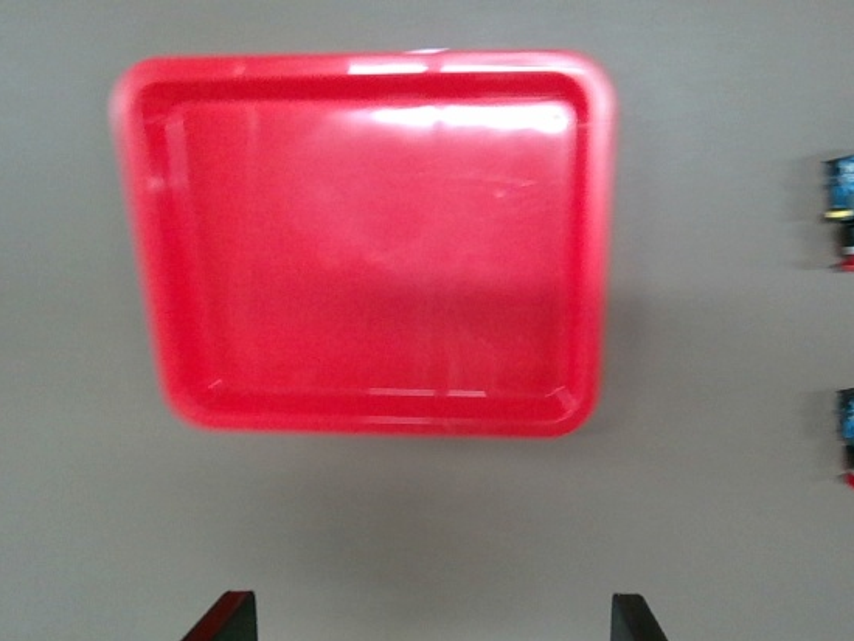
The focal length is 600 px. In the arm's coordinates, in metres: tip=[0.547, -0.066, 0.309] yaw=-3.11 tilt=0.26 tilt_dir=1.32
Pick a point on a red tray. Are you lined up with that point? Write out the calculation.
Red tray: pixel (361, 93)
Where the gripper would land: (489, 322)
Offset right in the image ≈ -0.087 m
Offset up in the image ≈ 0.163 m
Image right, in the arm's axes = (cos(yaw), sin(yaw)) = (cos(-3.11), sin(-3.11)) = (-1.000, -0.032)
Image up, in the arm's axes = (-sin(yaw), cos(yaw)) = (0.032, -1.000)
Move = offset right · image right + offset up · image up = -0.087 · (-1.000, -0.032) + 0.163 · (0.032, -1.000) = (0.092, -0.160) m
Target = tip + move = (0.547, -0.066) + (0.092, -0.160) = (0.639, -0.226) m
Length of the move = √(0.092² + (-0.160)²) = 0.185 m
Lined up (within 0.02 m)? 0.185 ≥ 0.02, so no
